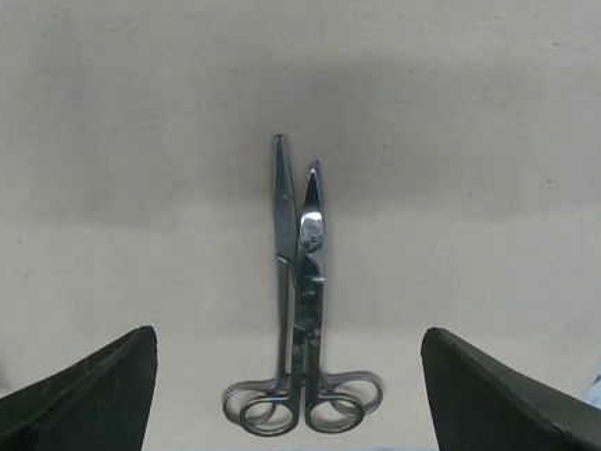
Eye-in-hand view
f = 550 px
Less than 180 millimeters from the camera: is that where the point at (225, 414) is?
Answer:
nope
what is the distance from camera to the point at (557, 43) minus the distance to the point at (68, 429)
Answer:
64 millimeters
How far away from the viewer does the point at (27, 13) sit?
Answer:
138 millimeters
Can you tell if the point at (151, 271) is more than 95 millimeters away from the camera?
Answer:
yep
What distance separates the point at (151, 271) from the point at (247, 115)?
Answer:
66 millimeters
